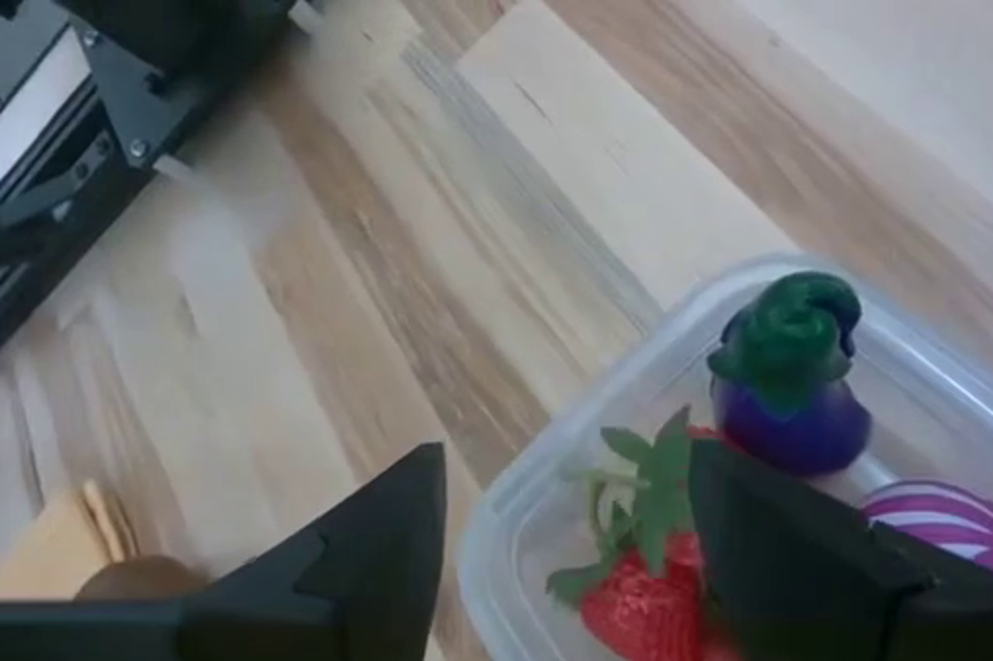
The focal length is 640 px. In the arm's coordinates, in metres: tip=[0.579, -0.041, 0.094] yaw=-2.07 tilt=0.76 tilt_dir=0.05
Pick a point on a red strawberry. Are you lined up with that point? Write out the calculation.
Red strawberry: at (644, 609)
Spot straight below the gripper: (645, 483)
Offset right in the image ≈ -0.003 m
Offset up in the image ≈ -0.029 m
Image right, in the arm's axes = (cos(yaw), sin(yaw)) = (cos(-2.07), sin(-2.07)) = (-0.479, -0.878)
Image up, in the arm's axes = (-sin(yaw), cos(yaw)) = (0.878, -0.479)
Move = offset right × image right + offset up × image up = -0.003 × (-0.479, -0.878) + (-0.029) × (0.878, -0.479) = (-0.024, 0.017) m
New position = tip + move = (0.579, -0.041) + (-0.024, 0.017) = (0.555, -0.024) m
Length of the move = √((-0.024)² + 0.017²) = 0.029 m
Lined up (within 0.02 m)? 0.029 ≥ 0.02, so no
